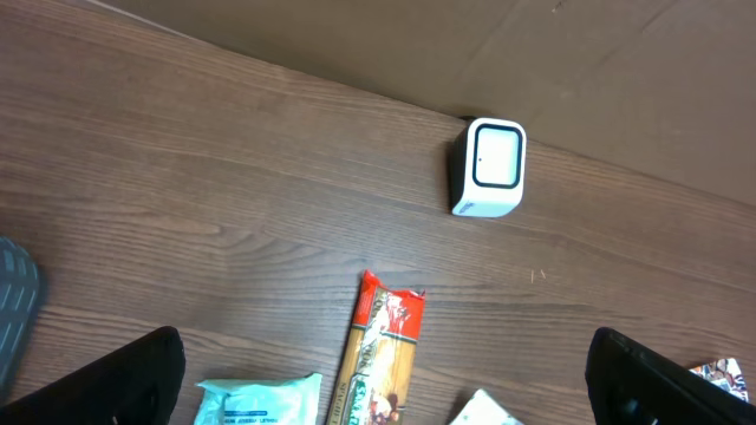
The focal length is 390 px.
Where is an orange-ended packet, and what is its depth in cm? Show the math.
Location: (369, 403)
Endpoints: (346, 347), (412, 363)
Apparent size = sqrt((412 - 346)**2 + (363 - 347)**2) = 68 px
True size ~ 8.1 cm
Depth = focal length * true size / apparent size = 390 * 8.1 / 68 = 46.5 cm
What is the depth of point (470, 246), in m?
0.557
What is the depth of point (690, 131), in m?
0.559
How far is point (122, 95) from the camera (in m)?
0.494
